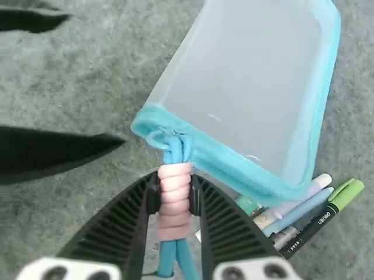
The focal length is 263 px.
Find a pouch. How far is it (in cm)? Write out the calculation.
Pixel: (251, 88)
Edges: (161, 75), (324, 108)
Size in the image = sqrt((324 - 161)^2 + (108 - 75)^2) = 166 px
Actual size ≈ 16.9 cm
Distance from the camera = focal length * actual size / size in the image = 263 * 16.9 / 166 = 26.8 cm
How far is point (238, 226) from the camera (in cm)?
9.5
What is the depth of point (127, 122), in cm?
25.1
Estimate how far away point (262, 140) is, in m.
0.259
